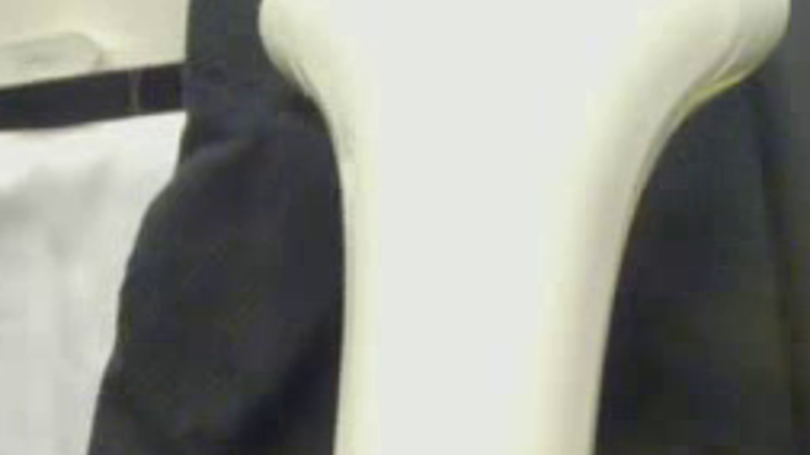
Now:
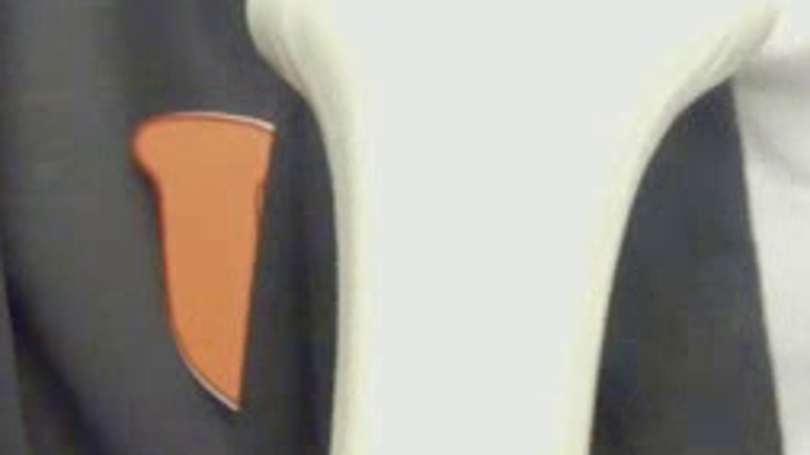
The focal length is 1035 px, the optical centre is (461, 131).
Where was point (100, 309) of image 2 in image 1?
out of view
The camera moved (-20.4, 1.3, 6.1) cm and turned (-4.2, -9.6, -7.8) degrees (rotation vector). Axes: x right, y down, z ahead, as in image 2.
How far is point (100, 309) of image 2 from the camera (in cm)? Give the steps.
In image 1: out of view, so can't triangulate
Depth by eye: about 81.6 cm
